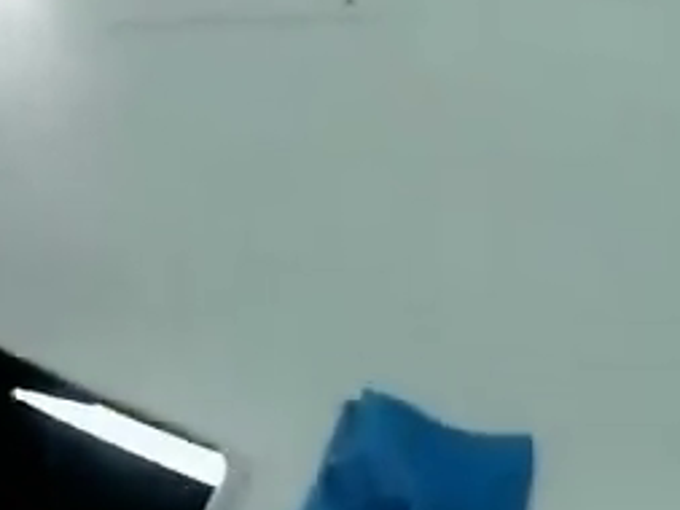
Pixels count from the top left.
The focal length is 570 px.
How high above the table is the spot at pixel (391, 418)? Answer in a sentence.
Its height is 0.021 m.

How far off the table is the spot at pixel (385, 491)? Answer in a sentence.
Its height is 0.021 m.

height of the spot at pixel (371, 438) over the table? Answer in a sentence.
It's 0.022 m up.

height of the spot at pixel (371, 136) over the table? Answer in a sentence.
Its height is 0.000 m.

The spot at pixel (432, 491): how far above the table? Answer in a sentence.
Its height is 0.017 m.

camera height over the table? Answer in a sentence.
The camera is at 0.216 m.

